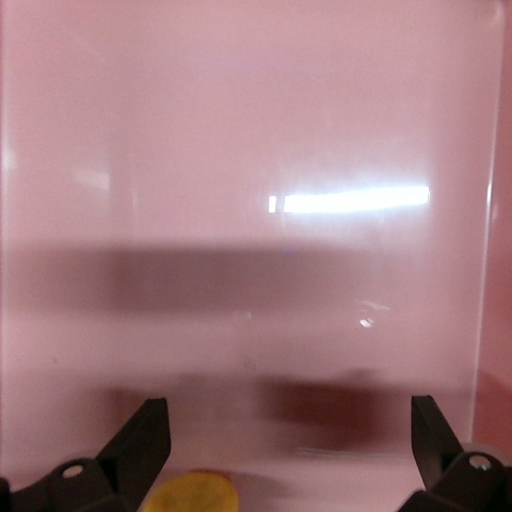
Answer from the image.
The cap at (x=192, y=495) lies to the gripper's left.
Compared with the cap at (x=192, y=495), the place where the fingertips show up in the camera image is higher.
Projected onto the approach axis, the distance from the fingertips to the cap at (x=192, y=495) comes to 0.5 inches.
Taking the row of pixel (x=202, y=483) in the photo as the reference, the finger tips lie above it.
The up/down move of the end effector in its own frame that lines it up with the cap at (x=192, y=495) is 1.9 inches down.
